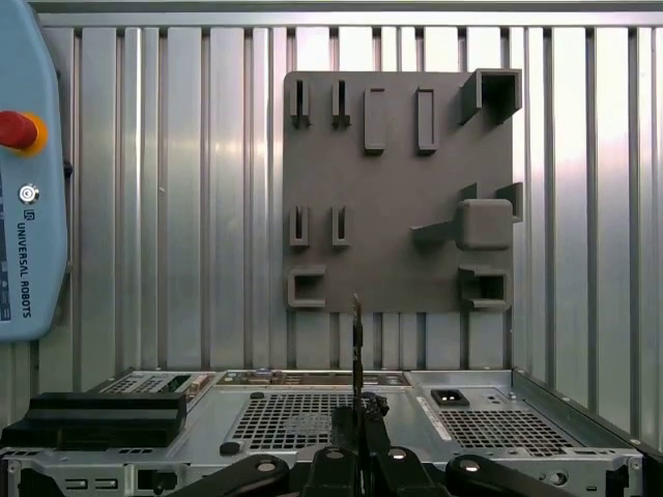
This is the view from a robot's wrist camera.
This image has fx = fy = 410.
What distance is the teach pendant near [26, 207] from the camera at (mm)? 338 mm
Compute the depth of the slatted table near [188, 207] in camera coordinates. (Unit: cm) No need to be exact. 37 cm
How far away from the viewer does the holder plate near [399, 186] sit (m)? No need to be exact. 0.37 m
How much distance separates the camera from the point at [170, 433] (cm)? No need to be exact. 23 cm
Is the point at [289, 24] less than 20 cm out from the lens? no
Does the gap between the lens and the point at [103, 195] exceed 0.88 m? no
